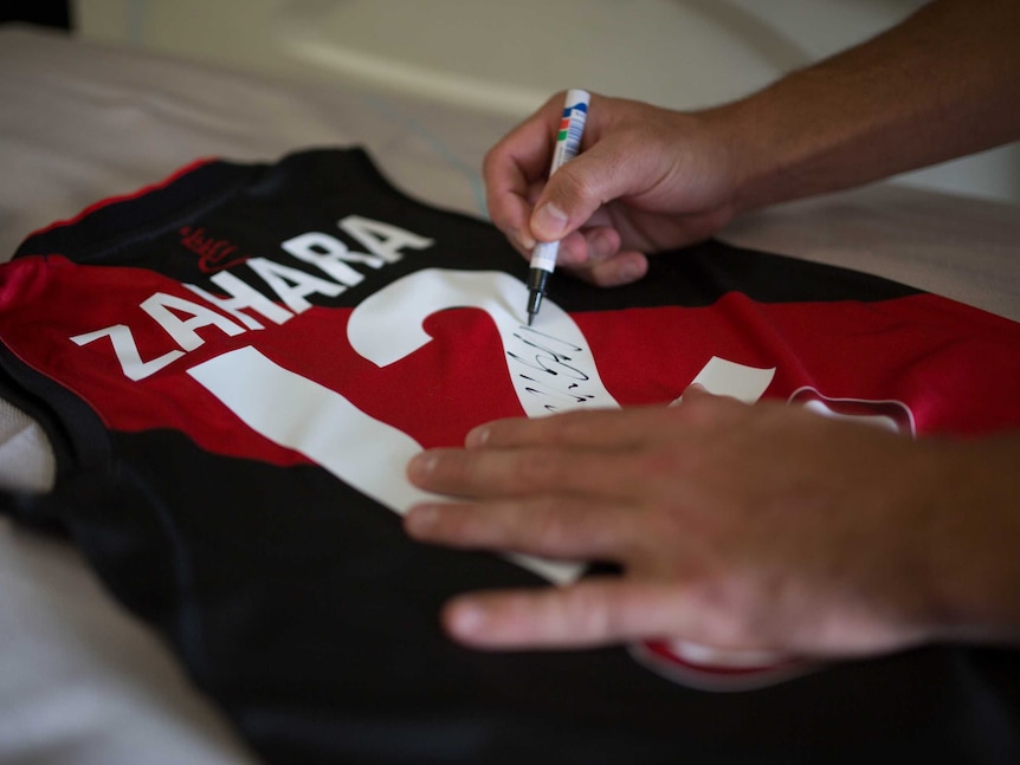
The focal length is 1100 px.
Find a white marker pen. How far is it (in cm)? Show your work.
Pixel: (559, 157)
Endpoints: (528, 325), (580, 91)
Size in pixels = √((580 - 528)² + (325 - 91)²) = 240 px
Real size ≈ 12.5 cm
Distance from the camera = focal length · real size / size in pixels = 1100 · 12.5 / 240 = 57.3 cm
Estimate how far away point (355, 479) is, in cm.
42.4
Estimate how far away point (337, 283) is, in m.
0.549
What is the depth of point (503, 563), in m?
0.388
